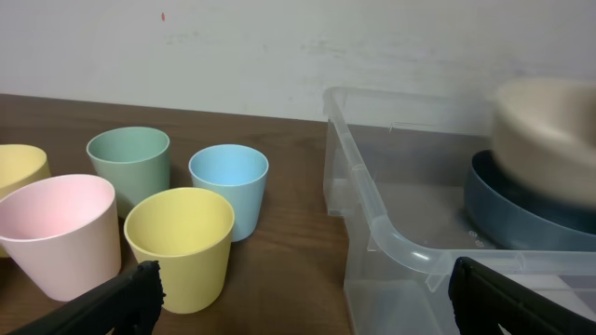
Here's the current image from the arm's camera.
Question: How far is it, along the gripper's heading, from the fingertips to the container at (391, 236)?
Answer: 6.0 centimetres

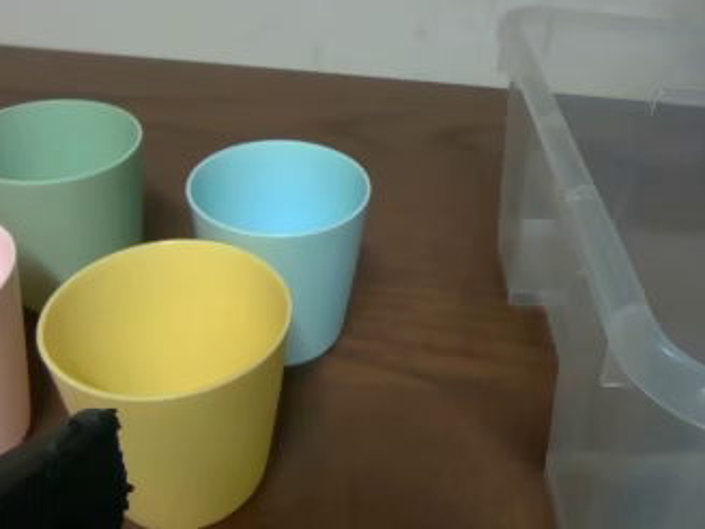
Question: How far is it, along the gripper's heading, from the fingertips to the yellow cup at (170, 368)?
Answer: 14.6 centimetres

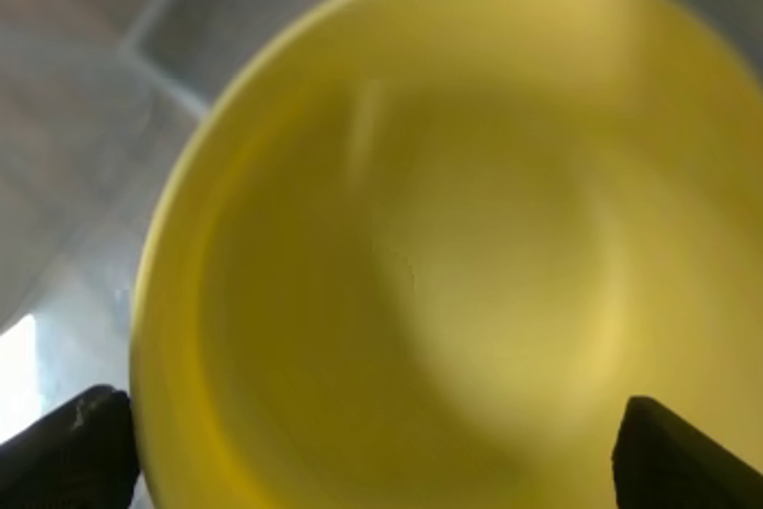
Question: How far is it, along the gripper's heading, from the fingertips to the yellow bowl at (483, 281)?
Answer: 5.5 centimetres

